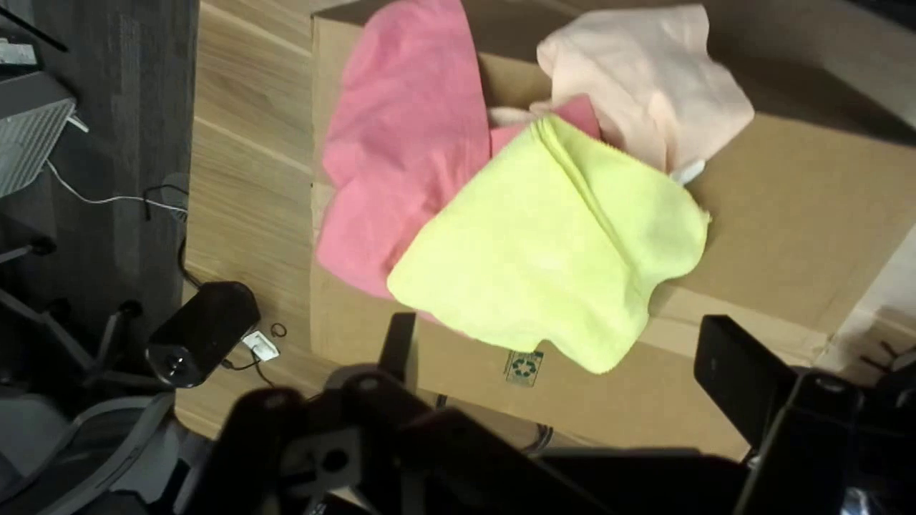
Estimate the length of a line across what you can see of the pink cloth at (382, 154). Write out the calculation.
Real size: about 17.8 cm
Edges: (319, 235), (472, 40)
Size in the image = sqrt((472 - 319)^2 + (235 - 40)^2) = 248 px
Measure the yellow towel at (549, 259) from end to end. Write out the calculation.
Real size: about 17.7 cm
Edges: (489, 343), (625, 155)
Size in the image = sqrt((625 - 489)^2 + (343 - 155)^2) = 232 px
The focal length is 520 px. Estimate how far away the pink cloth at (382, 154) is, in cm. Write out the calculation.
Depth = focal length * real size / size in the image = 520 * 17.8 / 248 = 37.3 cm
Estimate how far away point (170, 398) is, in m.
1.690
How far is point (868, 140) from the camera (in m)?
0.347
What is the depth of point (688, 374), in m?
0.479
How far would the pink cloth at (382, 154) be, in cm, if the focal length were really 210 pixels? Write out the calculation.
Depth = focal length * real size / size in the image = 210 * 17.8 / 248 = 15.1 cm
